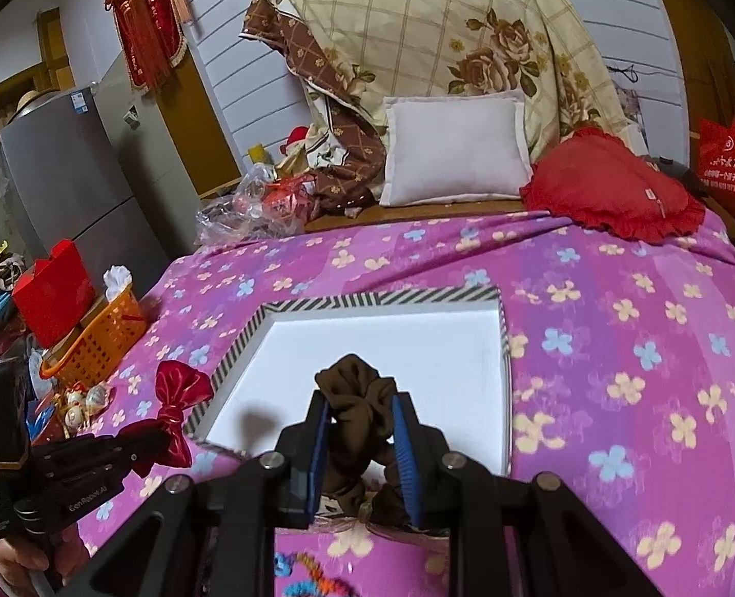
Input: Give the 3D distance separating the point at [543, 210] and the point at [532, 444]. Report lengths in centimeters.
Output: roughly 45.1 centimeters
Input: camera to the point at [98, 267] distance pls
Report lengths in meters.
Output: roughly 0.985 meters
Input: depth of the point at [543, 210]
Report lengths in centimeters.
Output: roughly 50.5 centimeters
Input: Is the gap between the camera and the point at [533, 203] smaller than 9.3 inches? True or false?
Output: false
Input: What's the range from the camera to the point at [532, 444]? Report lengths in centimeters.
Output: roughly 21.4 centimeters
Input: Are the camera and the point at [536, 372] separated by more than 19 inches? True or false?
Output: false
